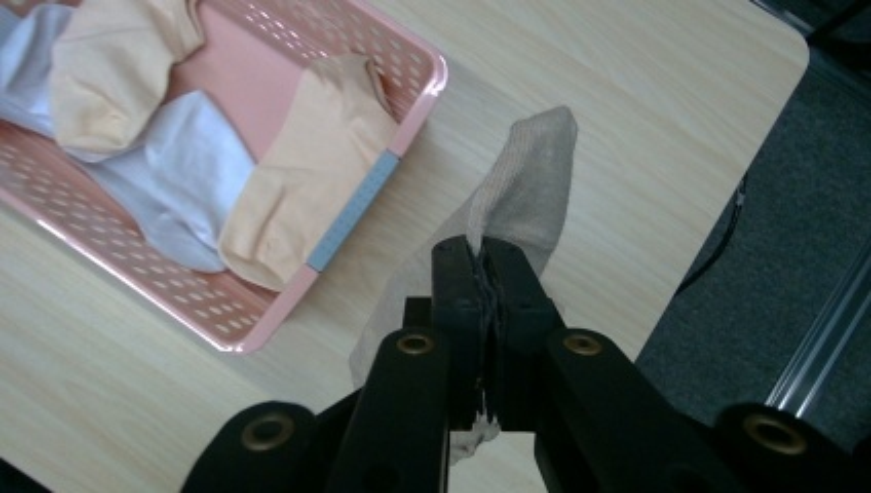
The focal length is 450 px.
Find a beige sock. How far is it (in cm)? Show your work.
Pixel: (126, 40)
Edges: (66, 31), (163, 97)
Apparent size = √((163 - 66)² + (97 - 31)²) = 117 px
Actual size ≈ 8.2 cm
Distance from the camera = focal length × actual size / apparent size = 450 × 8.2 / 117 = 31.5 cm
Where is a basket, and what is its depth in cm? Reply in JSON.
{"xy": [268, 35], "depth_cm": 34.1}
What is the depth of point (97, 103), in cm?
30.5
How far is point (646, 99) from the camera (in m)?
0.351
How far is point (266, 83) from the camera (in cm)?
33.9
